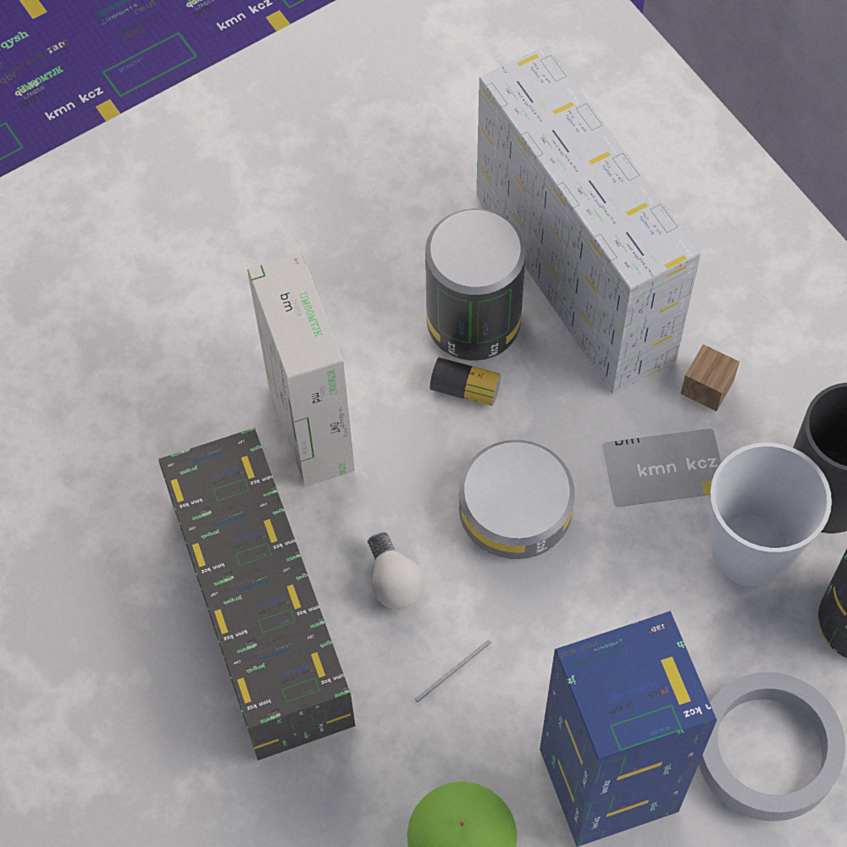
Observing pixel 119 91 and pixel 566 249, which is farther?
pixel 119 91

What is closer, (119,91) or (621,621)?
(621,621)

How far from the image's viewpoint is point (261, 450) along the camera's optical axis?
4.458ft

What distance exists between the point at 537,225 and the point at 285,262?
8.79 inches

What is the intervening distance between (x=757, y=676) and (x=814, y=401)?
0.648 ft

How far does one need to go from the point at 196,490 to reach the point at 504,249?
28.5 cm

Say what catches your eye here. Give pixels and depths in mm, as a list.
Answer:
- box (624,727): 1122 mm
- battery (465,381): 1437 mm

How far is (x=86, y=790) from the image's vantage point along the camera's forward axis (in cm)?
132.4

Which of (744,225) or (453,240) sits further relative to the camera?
(744,225)

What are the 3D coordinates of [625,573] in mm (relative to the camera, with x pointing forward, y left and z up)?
(1392, -148, -110)

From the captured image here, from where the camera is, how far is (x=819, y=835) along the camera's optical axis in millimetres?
1304

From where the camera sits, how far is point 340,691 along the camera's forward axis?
50.30 inches

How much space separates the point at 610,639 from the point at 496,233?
37.1cm

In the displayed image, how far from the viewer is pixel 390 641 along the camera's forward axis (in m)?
1.371

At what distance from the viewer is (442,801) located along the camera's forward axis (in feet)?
4.113

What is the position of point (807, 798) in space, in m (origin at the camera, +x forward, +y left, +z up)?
(1.291, -0.262, -0.256)

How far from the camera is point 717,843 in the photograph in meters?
1.303

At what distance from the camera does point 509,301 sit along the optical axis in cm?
140.5
